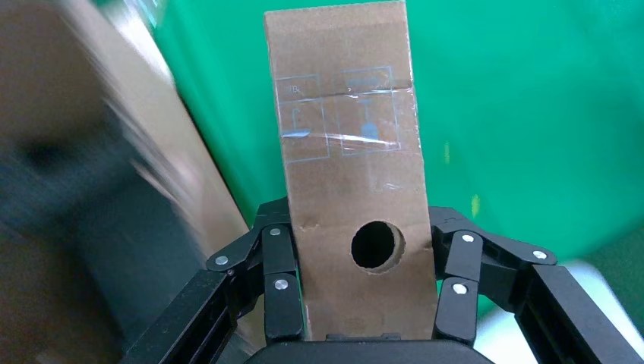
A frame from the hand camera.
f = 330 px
Q1. Measure the straight-line distance from the spot at x=324, y=107 to the cardboard box @ x=345, y=151. (Unit: m)
A1. around 0.018 metres

Q2. Measure the straight-line distance from the spot at x=439, y=200 to the spot at x=286, y=55. (Unit: m)
A2. around 0.357 metres

Q3. Measure the straight-line distance from the spot at x=447, y=163 to the spot at x=217, y=108. (Unit: m)
A3. around 0.300 metres

Q4. Measure the straight-line distance from the spot at x=612, y=77 to the spot at x=350, y=106. (Unit: m)
A4. around 0.545 metres

Q5. The cardboard box @ x=345, y=151 — depth? (Unit: m)
A5. around 0.123 metres

Q6. depth of the spot at x=324, y=107
(Unit: m)
A6. around 0.121 metres

